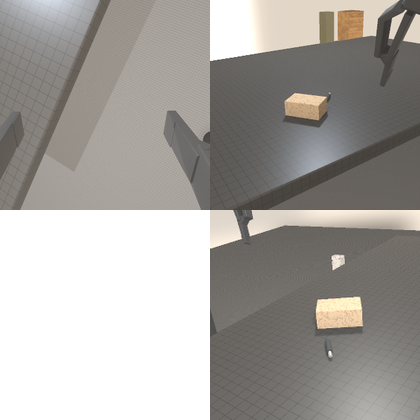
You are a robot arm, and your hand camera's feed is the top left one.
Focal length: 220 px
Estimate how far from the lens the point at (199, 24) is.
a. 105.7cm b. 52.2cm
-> a
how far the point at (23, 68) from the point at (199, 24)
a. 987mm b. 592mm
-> a
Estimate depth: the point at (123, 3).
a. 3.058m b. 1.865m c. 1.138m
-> c
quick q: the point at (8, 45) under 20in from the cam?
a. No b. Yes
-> b
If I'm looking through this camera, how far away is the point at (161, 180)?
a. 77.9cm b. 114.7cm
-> b
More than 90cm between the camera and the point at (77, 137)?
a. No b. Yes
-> b
